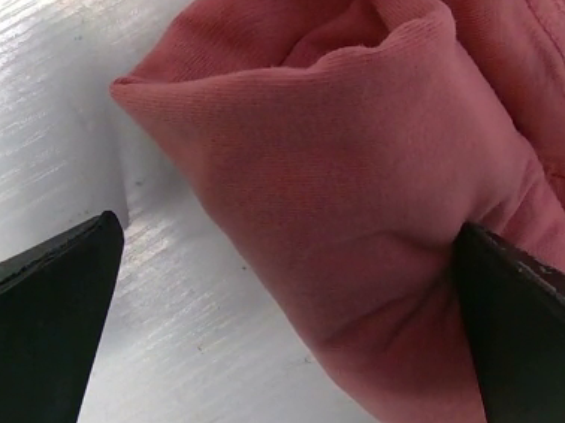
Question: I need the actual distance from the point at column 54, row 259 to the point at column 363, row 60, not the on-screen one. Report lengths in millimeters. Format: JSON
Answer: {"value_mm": 71}

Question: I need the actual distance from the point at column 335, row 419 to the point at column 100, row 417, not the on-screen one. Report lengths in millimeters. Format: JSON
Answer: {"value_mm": 75}

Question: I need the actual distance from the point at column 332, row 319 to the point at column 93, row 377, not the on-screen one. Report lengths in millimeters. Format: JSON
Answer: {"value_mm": 83}

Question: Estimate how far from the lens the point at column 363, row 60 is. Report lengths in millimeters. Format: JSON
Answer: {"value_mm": 111}

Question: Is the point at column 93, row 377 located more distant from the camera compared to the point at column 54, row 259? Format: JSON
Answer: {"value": true}

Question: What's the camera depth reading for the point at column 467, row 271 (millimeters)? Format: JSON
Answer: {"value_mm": 138}

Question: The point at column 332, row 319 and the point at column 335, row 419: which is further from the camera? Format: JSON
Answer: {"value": "point at column 335, row 419"}

